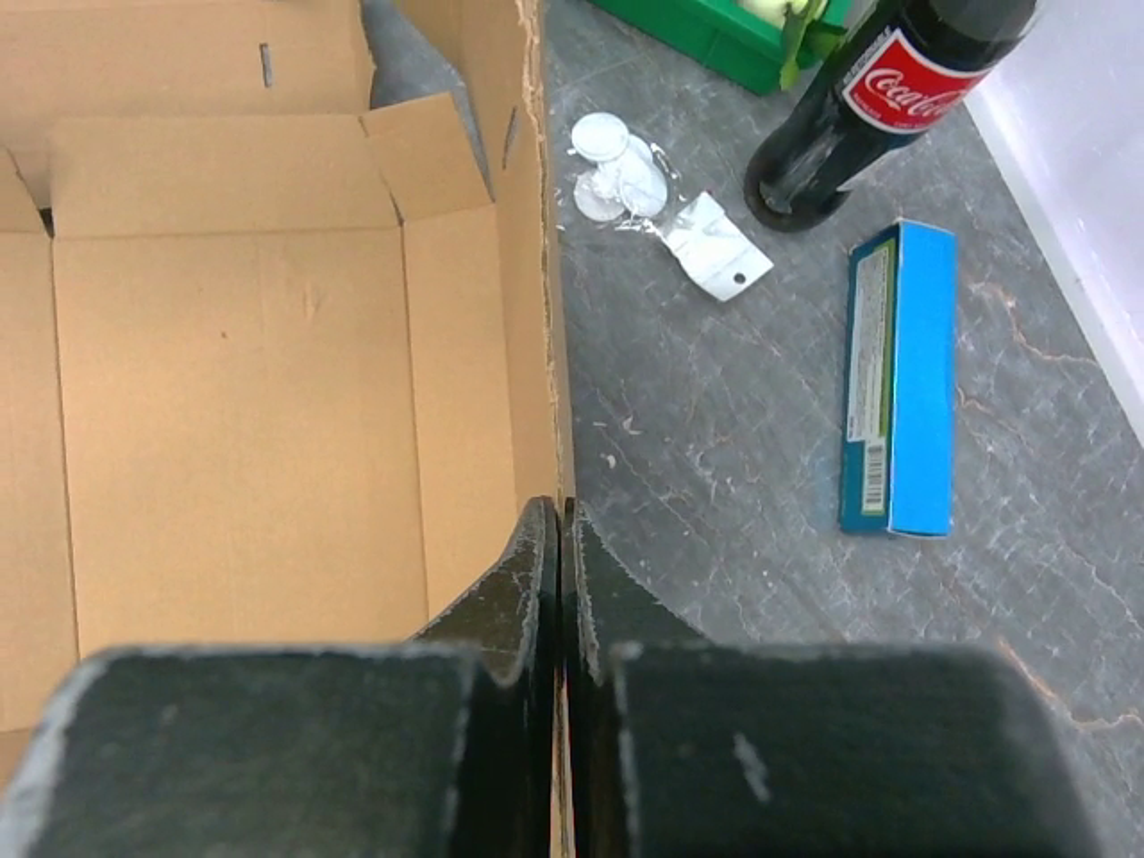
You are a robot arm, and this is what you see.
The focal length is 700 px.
Q: What would a ruler say the blue carton is, lengthwise?
A: 18.6 centimetres
Q: Camera distance of the blue carton?
A: 41.4 centimetres
Q: Please tell me the depth of the green tray as seen from the camera.
A: 43.3 centimetres
